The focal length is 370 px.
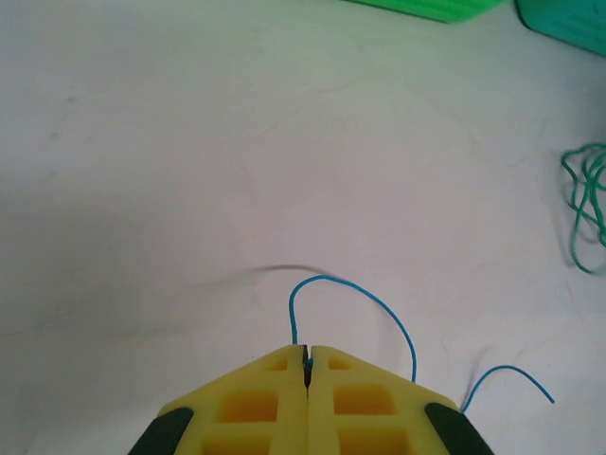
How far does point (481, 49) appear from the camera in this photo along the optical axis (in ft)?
0.967

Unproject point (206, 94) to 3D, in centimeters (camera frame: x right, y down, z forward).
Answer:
(-4.6, -6.3, 17.6)

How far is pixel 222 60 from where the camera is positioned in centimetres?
18.3

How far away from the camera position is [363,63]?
229mm

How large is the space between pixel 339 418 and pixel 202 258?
113 mm

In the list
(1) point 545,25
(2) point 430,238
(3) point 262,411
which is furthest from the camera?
(1) point 545,25

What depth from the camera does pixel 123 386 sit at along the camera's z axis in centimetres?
13.7

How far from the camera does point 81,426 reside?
129 mm

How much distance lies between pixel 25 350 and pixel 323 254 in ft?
0.413

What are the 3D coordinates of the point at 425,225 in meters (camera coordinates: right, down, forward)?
(0.075, -0.001, 0.227)

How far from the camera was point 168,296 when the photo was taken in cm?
15.1

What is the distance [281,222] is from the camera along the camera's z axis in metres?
0.182

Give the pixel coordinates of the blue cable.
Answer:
(380,302)

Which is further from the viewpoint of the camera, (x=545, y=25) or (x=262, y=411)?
(x=545, y=25)

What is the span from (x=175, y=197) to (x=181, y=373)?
0.236 ft

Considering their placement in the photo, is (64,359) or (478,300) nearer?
(64,359)

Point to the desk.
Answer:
(190, 171)

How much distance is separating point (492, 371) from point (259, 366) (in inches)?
8.16

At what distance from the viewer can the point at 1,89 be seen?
13.7 cm
